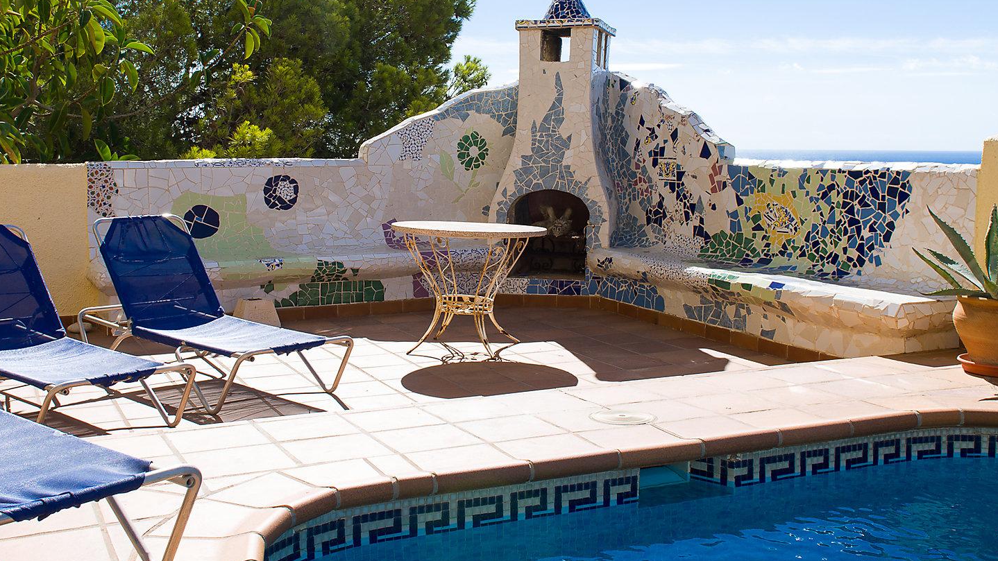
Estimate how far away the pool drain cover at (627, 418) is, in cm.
467.2
